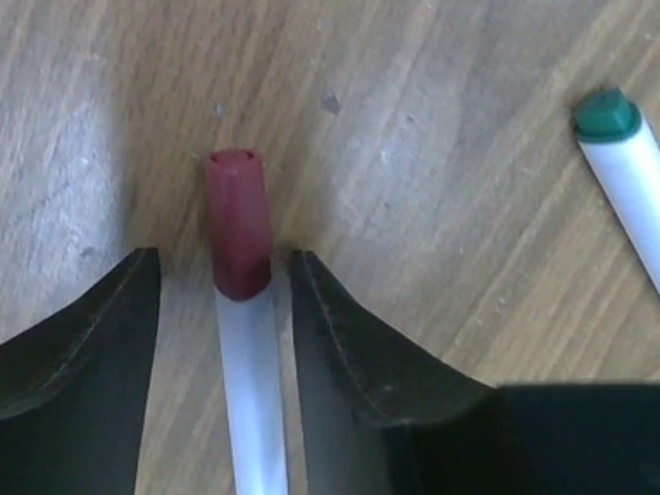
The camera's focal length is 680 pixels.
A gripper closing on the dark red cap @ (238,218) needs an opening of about 1.3 cm.
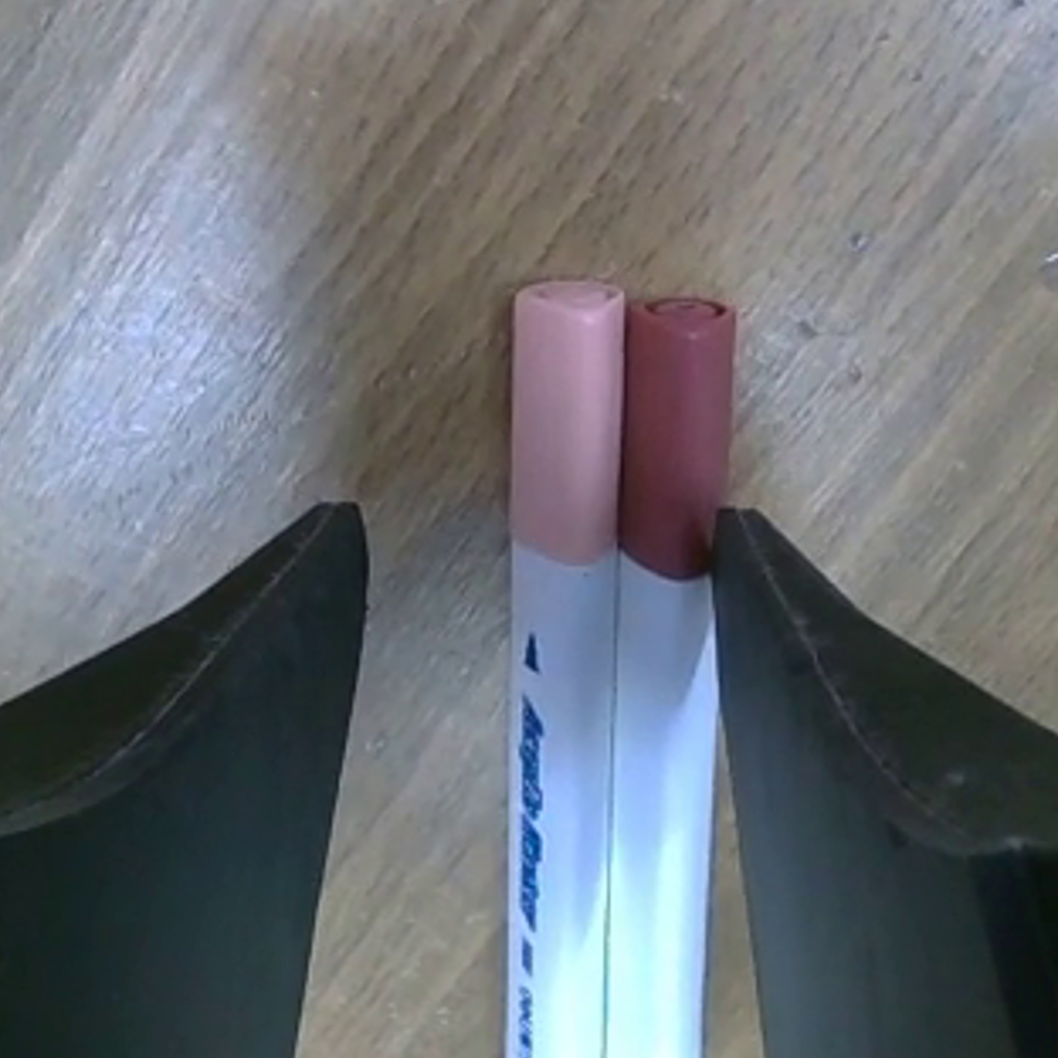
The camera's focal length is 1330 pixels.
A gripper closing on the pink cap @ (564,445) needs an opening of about 1.2 cm.
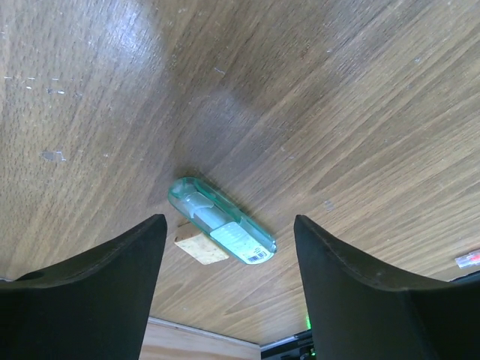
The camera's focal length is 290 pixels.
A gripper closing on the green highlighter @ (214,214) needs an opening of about 2.4 cm.
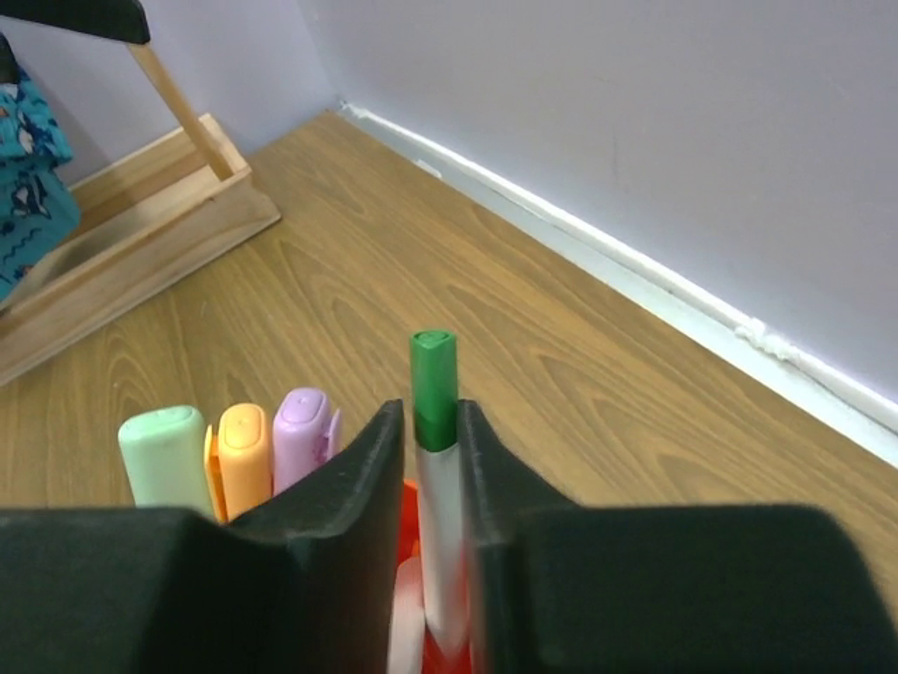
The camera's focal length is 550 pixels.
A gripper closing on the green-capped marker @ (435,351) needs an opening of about 1.1 cm.
